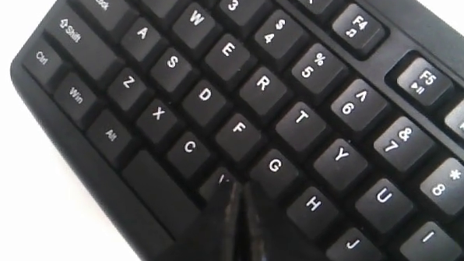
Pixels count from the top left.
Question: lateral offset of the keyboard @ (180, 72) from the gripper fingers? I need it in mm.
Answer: Left by 24 mm

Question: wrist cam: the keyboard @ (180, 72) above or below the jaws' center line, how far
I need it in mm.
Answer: Up by 39 mm

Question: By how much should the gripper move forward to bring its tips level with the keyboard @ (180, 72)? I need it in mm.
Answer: 51 mm

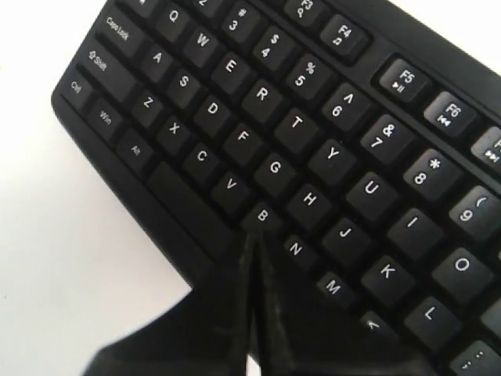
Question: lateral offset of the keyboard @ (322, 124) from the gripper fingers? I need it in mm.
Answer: Right by 28 mm

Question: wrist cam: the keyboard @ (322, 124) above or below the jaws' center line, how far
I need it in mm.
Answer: Up by 38 mm

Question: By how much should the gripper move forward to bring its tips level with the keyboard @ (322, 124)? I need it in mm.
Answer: 48 mm

